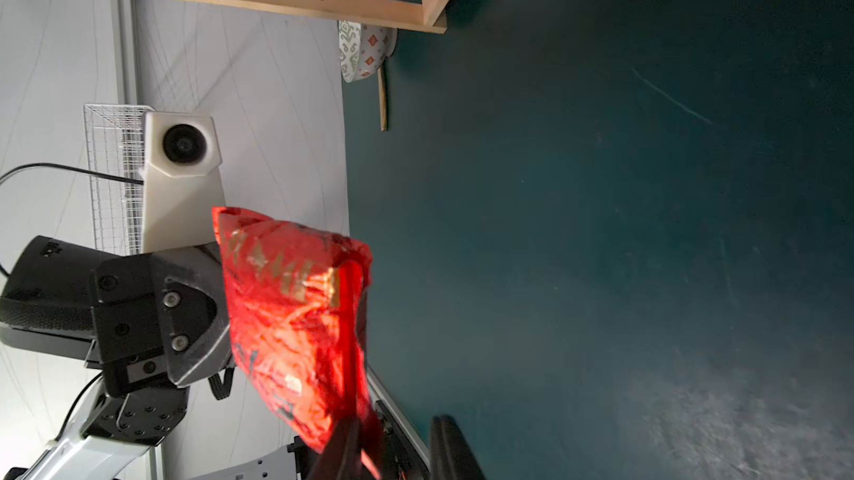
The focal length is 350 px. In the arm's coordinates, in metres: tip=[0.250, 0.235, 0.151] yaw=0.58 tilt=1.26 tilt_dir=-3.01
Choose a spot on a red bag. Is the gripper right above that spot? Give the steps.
Red bag: at (296, 270)
Spot straight below the gripper: (718, 370)
Offset right in the image ≈ -0.006 m
Offset up in the image ≈ 0.042 m
Image right, in the arm's axes = (cos(yaw), sin(yaw)) = (cos(0.58), sin(0.58)) = (0.836, 0.548)
Image up, in the arm's axes = (-sin(yaw), cos(yaw)) = (-0.548, 0.836)
Move = offset right · image right + offset up · image up = -0.006 · (0.836, 0.548) + 0.042 · (-0.548, 0.836) = (-0.028, 0.032) m
New position = tip + move = (0.250, 0.235) + (-0.028, 0.032) = (0.222, 0.267) m
Length of the move = √((-0.028)² + 0.032²) = 0.043 m
Lined up (within 0.02 m)? 0.043 ≥ 0.02, so no
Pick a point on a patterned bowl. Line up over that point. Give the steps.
Patterned bowl: at (366, 44)
Spot straight below the gripper: (718, 370)
Offset right in the image ≈ -0.314 m
Offset up in the image ≈ 0.249 m
Image right, in the arm's axes = (cos(yaw), sin(yaw)) = (cos(0.58), sin(0.58)) = (0.836, 0.548)
Image up, in the arm's axes = (-sin(yaw), cos(yaw)) = (-0.548, 0.836)
Move = offset right · image right + offset up · image up = -0.314 · (0.836, 0.548) + 0.249 · (-0.548, 0.836) = (-0.399, 0.036) m
New position = tip + move = (0.250, 0.235) + (-0.399, 0.036) = (-0.149, 0.271) m
Length of the move = √((-0.399)² + 0.036²) = 0.401 m
Lined up to begin with (within 0.02 m)? 0.401 ≥ 0.02, so no
